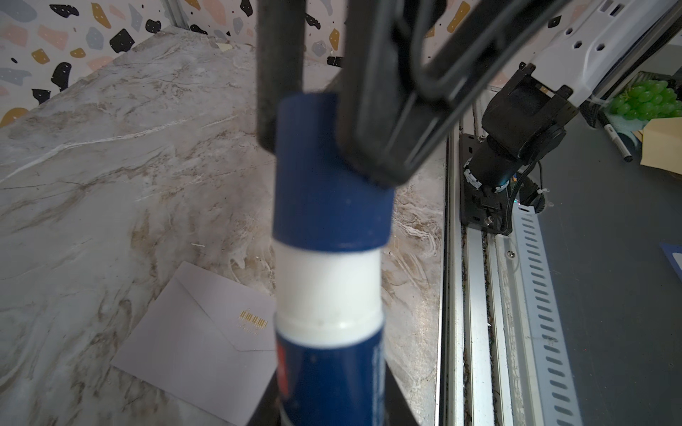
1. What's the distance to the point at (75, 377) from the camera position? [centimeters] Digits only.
22.6
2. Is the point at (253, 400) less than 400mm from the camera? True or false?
True
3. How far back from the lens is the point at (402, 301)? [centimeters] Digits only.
29.0
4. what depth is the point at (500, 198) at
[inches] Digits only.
14.7
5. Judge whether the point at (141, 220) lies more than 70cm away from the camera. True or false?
False
